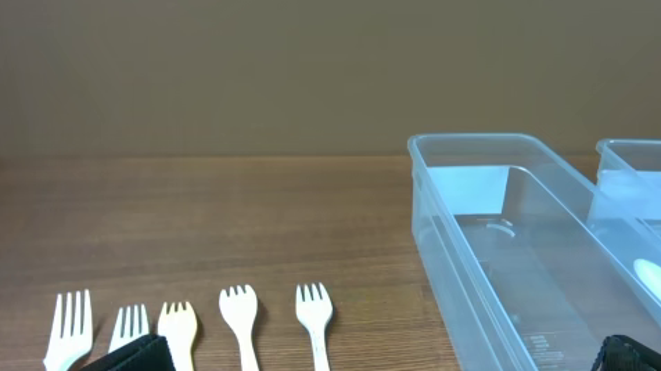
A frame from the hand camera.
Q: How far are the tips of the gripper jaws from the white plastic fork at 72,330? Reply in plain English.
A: The distance separating the white plastic fork at 72,330 from the fingertips is 337 mm.
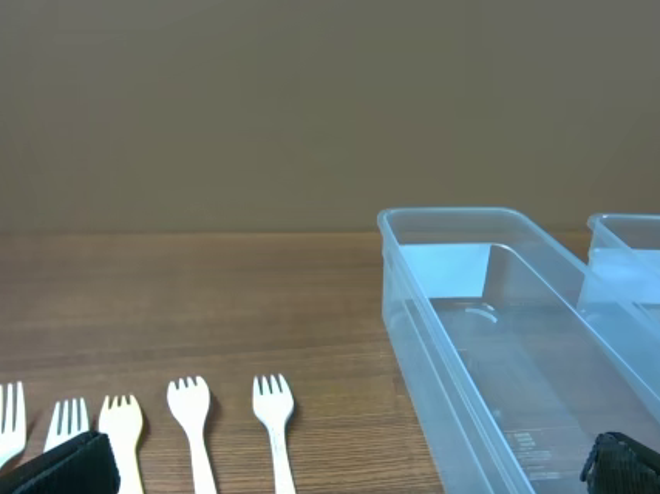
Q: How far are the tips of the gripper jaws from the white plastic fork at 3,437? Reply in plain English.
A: The distance separating the white plastic fork at 3,437 from the fingertips is 323 mm.
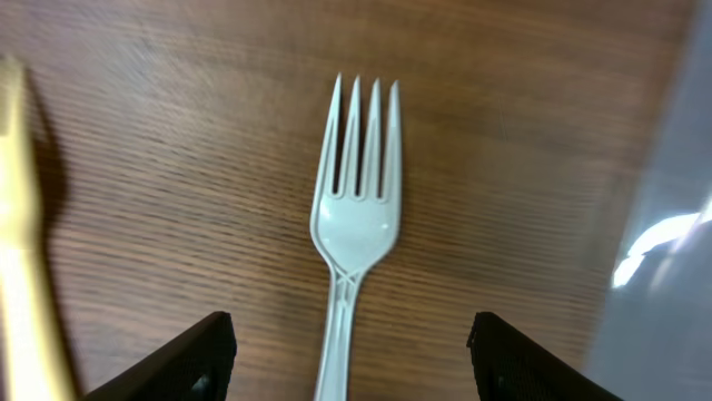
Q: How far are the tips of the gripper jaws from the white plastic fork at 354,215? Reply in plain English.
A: The distance separating the white plastic fork at 354,215 from the fingertips is 38 mm.
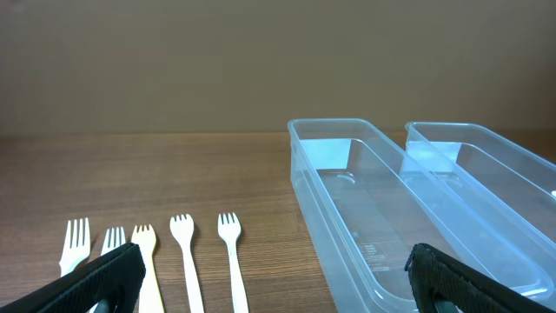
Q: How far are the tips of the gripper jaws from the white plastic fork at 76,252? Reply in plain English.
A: The distance separating the white plastic fork at 76,252 from the fingertips is 323 mm.
